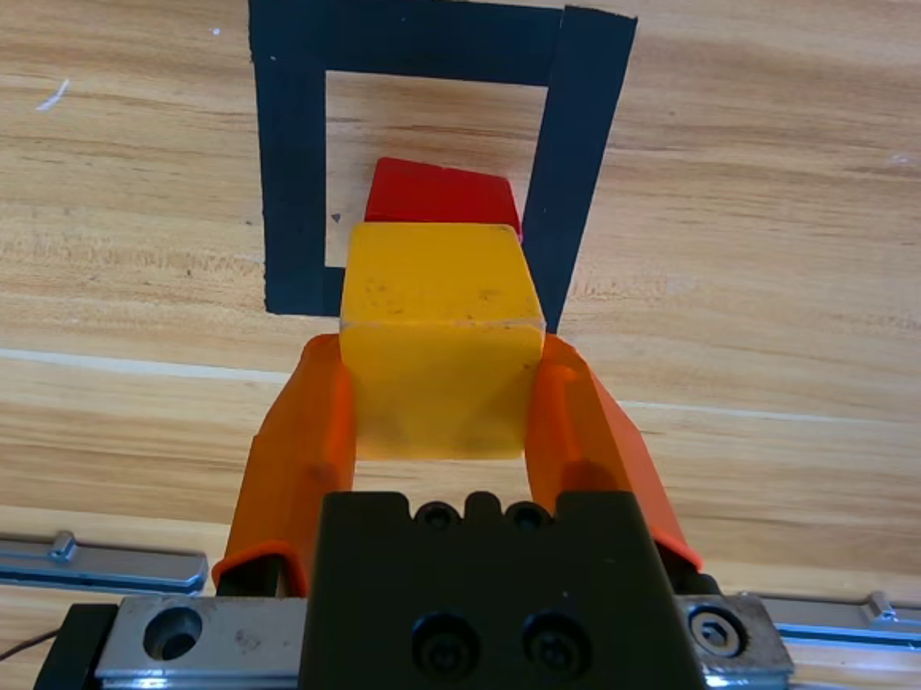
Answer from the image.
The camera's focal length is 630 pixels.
In standard pixel coordinates, does the yellow cube at [436, 337] have a smaller x-coordinate than the black tape square? no
If the robot must leave behind whichever item appears nearer the bottom of the photo, which of the black tape square or the yellow cube at [436, 337] does it take? the black tape square
Would the claim 'the black tape square sits to the left of the red cube at [441, 194] from the camera's view' be accurate? yes
If this image were a map with north pointing down, which of the yellow cube at [436, 337] or the black tape square would lie further north? the yellow cube
